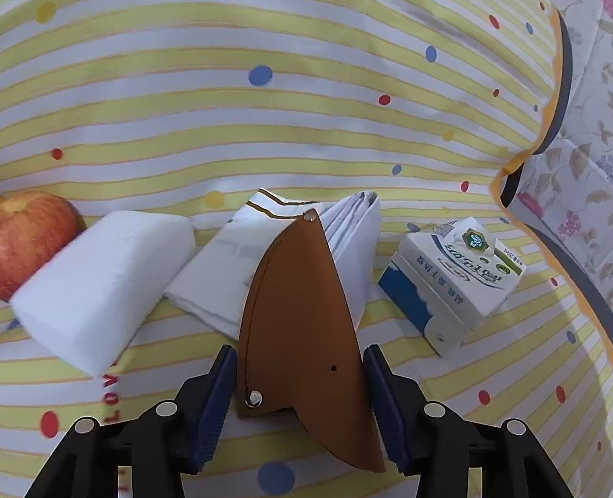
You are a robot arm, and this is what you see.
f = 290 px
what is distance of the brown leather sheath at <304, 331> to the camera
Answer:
Roughly 4.6 inches.
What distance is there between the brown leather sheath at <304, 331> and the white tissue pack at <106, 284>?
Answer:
Roughly 3.6 inches.
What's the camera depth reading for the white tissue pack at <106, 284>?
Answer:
Roughly 4.3 inches.
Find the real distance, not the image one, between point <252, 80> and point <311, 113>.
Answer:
Roughly 1.9 inches.
